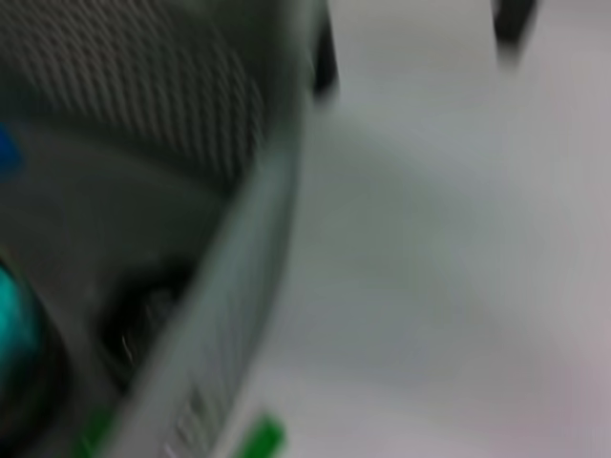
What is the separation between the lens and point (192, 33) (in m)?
0.296

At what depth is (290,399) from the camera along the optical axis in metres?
0.332

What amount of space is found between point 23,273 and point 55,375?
86 mm

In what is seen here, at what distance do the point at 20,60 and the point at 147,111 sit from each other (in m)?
0.081

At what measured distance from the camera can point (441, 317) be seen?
0.369 m

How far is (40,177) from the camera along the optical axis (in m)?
0.401

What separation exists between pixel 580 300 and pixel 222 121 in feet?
0.846

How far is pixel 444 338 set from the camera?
36.1 cm

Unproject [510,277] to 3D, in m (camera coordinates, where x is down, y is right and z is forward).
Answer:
(0.030, 0.141, 0.390)

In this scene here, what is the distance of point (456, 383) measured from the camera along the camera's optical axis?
13.59 inches

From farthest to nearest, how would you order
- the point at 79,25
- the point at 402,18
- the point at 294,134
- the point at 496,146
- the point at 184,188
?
1. the point at 402,18
2. the point at 496,146
3. the point at 184,188
4. the point at 79,25
5. the point at 294,134

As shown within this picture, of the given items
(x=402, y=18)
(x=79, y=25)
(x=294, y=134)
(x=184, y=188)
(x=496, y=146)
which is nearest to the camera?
(x=294, y=134)

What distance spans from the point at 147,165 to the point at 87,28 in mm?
97

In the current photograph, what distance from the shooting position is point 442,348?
1.171 feet

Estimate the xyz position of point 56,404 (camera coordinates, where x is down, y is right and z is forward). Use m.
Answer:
(0.090, -0.127, 0.308)

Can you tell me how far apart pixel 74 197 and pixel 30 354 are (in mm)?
142

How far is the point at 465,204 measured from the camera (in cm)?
42.2

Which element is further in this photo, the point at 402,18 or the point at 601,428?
the point at 402,18

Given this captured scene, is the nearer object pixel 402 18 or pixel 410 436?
pixel 410 436

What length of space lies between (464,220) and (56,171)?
0.286m

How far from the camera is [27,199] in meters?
0.390

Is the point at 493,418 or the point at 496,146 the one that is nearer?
the point at 493,418

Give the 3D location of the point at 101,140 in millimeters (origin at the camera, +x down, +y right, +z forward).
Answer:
(-61, -129, 384)
